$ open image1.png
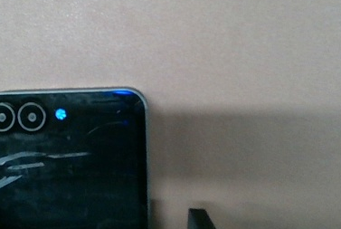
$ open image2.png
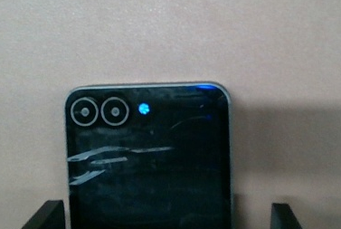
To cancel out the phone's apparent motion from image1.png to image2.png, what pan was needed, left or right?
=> right
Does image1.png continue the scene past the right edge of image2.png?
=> yes
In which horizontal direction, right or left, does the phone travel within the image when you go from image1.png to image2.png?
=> right
